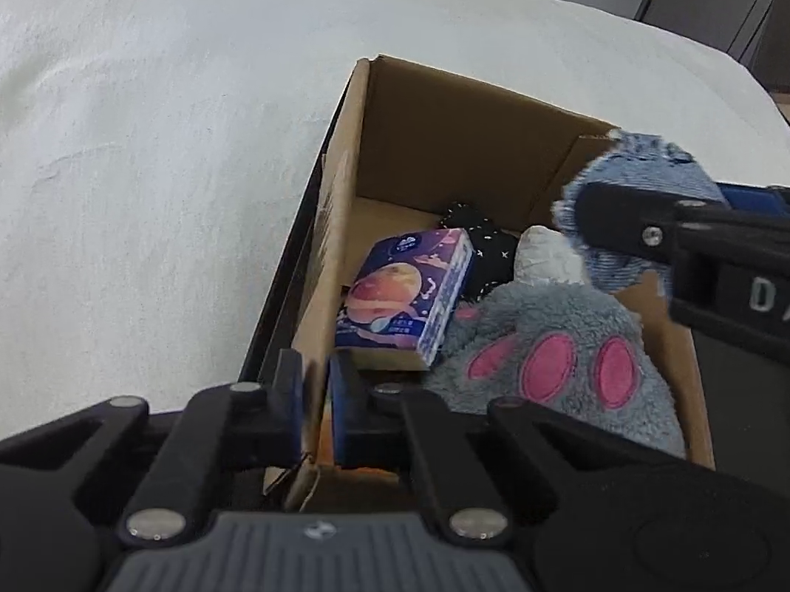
<question>Depth-wise, which is further back, the cardboard box seen at [388, 181] or the purple tissue pack?
A. the purple tissue pack B. the cardboard box</question>
<answer>B. the cardboard box</answer>
<question>check: width of the purple tissue pack < 30 millimeters?
A. Yes B. No</question>
<answer>B. No</answer>
<question>Could you estimate how far the white bed cover is from the camera?
A. 325 millimeters B. 220 millimeters</question>
<answer>A. 325 millimeters</answer>
<question>Let me check the distance from the purple tissue pack seen at [392, 321] to the white bed cover seen at [18, 174].
A. 261 millimeters B. 136 millimeters</question>
<answer>A. 261 millimeters</answer>
